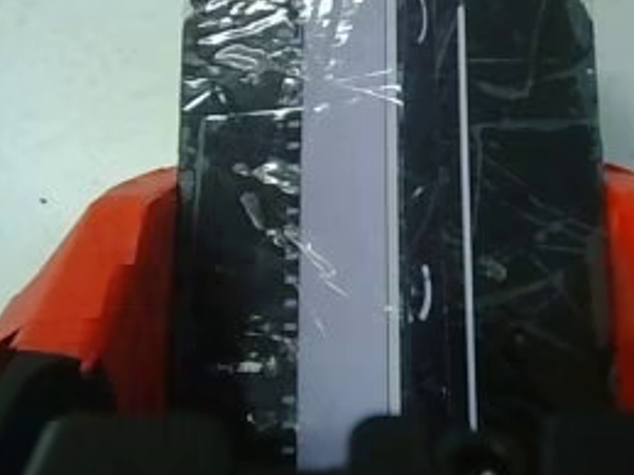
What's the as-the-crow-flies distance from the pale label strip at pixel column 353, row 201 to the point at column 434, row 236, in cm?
approx 1.2 cm
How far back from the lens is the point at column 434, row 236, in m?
0.098 m.
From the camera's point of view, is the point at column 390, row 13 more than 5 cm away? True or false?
True.
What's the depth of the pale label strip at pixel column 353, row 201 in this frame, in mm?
Maybe 102 mm.
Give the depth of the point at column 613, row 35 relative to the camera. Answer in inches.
4.9 in from the camera.
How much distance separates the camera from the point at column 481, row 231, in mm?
Approximately 98 mm.
